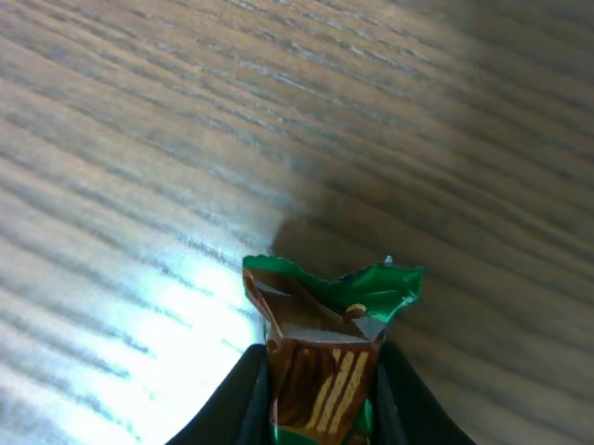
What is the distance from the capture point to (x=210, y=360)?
10.6cm

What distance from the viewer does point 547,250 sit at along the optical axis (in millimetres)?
95

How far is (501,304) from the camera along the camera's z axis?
9.7 centimetres

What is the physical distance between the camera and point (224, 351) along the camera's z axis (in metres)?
0.106

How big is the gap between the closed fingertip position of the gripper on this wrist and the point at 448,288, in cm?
3.8

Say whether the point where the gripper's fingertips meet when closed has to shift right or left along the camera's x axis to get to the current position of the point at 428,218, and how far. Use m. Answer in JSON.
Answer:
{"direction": "right", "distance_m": 0.028}

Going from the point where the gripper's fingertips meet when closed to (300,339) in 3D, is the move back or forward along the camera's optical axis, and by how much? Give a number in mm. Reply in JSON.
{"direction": "back", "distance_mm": 17}

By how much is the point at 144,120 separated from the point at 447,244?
8.2cm

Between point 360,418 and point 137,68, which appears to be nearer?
point 360,418

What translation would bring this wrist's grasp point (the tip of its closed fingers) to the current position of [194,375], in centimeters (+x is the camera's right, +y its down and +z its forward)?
(-3.1, 0.6, 1.2)

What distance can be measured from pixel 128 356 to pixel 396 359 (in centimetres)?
7.1

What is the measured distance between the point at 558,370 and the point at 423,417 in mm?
60

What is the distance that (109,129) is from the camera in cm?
10.4

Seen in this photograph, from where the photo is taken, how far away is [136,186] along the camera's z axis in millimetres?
104

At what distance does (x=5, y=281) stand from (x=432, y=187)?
0.375ft

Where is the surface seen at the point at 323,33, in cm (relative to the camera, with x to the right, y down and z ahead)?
(0.6, -4.5, 9.6)

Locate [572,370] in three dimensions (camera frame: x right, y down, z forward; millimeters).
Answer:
(69, 37, 96)

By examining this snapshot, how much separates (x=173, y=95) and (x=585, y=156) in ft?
0.332

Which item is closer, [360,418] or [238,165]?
[360,418]

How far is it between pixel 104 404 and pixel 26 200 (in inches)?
2.29

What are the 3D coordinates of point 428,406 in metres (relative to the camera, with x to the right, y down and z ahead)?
(0.021, 0.029, 0.063)

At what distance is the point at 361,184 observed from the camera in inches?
3.86

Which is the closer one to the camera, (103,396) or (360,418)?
(360,418)

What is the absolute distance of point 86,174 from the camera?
106mm

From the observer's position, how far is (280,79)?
9.8 centimetres
